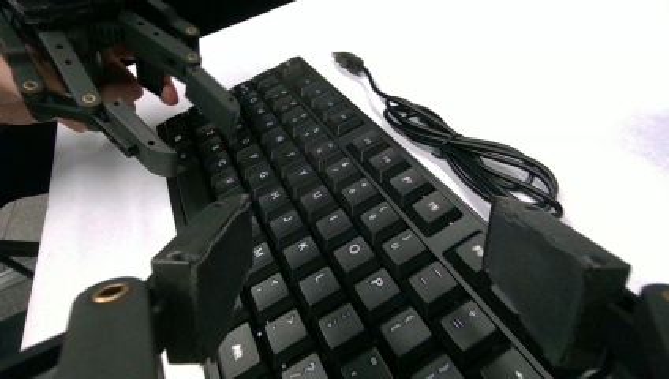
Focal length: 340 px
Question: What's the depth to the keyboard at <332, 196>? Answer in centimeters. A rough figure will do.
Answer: 18

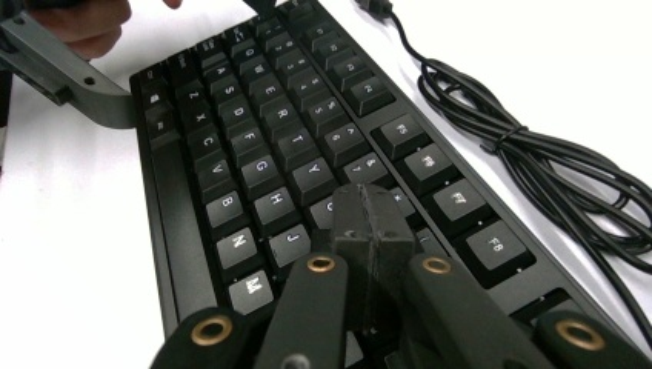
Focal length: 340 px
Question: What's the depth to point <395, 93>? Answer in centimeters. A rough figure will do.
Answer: 16

